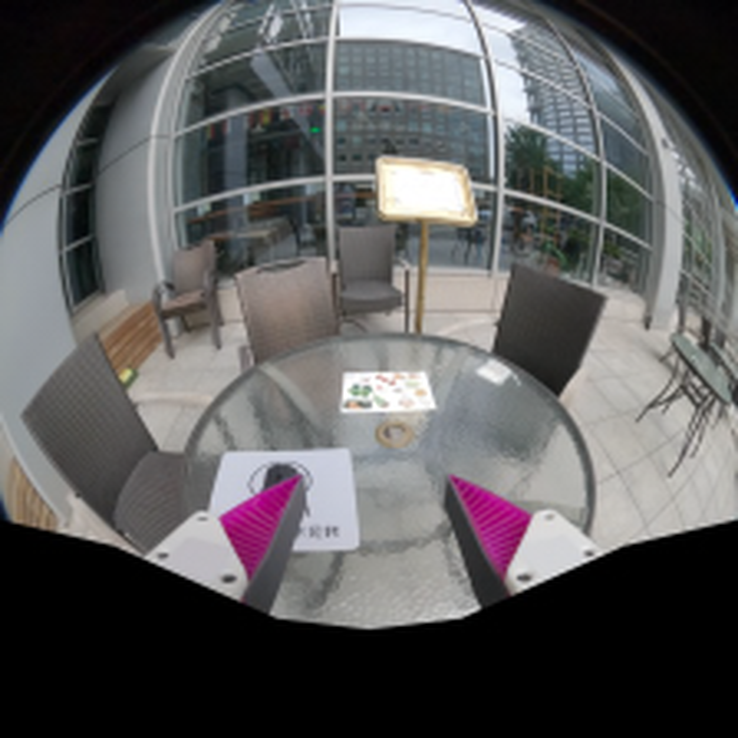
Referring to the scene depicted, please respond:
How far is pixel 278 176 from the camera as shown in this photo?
2.387 meters

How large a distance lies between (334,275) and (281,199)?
123.6 centimetres

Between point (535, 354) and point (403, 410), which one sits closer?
point (403, 410)

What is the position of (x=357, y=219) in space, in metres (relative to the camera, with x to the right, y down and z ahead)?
(-0.120, -1.479, 2.596)

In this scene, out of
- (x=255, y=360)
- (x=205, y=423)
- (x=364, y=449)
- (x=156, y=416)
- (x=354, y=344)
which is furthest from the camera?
(x=156, y=416)

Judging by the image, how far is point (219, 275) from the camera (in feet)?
9.531

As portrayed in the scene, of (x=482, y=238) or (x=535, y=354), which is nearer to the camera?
(x=535, y=354)

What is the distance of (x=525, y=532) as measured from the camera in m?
0.084

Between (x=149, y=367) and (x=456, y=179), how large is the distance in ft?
9.876

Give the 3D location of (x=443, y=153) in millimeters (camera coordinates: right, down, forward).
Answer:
(752, -2197, 2258)

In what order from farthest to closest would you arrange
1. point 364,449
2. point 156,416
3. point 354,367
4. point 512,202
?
point 512,202 > point 156,416 > point 354,367 > point 364,449

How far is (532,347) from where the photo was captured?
124.1cm

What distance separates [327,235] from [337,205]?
12.72 inches

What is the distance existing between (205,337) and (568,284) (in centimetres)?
318.2

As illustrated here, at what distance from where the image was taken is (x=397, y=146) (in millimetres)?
2234

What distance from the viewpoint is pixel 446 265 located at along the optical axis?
3049 mm

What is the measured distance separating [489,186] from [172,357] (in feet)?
12.094

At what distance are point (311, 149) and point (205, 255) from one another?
4.979 ft

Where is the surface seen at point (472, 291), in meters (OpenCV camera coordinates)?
(1.155, -0.856, 3.010)

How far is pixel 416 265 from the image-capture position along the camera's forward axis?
10.106 feet

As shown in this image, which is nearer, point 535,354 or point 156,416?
point 535,354

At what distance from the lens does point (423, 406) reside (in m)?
0.650

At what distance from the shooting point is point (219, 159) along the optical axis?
220.4 centimetres
